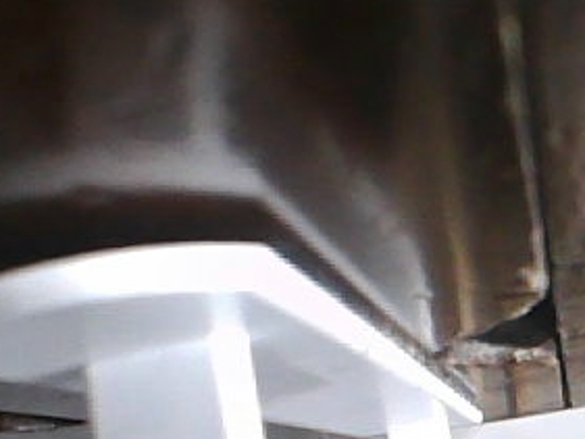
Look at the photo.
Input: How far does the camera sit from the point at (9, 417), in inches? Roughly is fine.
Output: 6 inches.
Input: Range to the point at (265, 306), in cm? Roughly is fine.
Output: It's roughly 8 centimetres from the lens.
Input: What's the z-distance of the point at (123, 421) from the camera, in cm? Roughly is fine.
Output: 8 centimetres, roughly.
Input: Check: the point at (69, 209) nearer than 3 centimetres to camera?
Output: No
